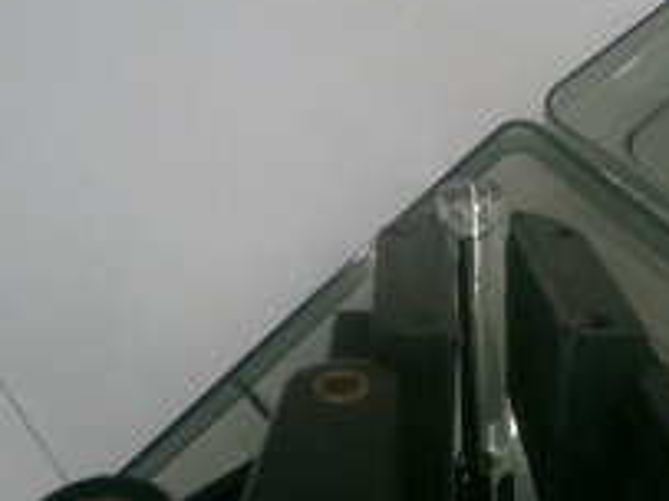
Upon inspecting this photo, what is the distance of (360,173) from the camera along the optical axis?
17.0cm

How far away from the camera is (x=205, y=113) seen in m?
0.18

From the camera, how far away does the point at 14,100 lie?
197 mm

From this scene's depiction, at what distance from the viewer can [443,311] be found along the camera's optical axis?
80 millimetres

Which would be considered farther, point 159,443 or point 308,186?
point 308,186

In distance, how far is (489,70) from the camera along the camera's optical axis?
17.6 centimetres

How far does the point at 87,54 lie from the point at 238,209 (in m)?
0.07

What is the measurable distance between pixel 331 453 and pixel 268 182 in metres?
0.12

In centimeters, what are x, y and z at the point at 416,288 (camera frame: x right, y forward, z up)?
(1.0, 8.4, -0.4)

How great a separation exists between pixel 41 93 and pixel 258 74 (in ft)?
0.19

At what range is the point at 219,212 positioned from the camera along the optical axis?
17.2cm

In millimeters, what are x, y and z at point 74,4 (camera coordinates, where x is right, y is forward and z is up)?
(-73, 208, 69)

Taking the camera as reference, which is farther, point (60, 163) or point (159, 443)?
point (60, 163)

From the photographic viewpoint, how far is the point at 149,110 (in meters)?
0.19

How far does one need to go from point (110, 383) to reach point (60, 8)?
0.11 metres

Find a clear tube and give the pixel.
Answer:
[472,324]

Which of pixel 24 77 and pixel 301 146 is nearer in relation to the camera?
pixel 301 146

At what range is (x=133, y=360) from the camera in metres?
0.16
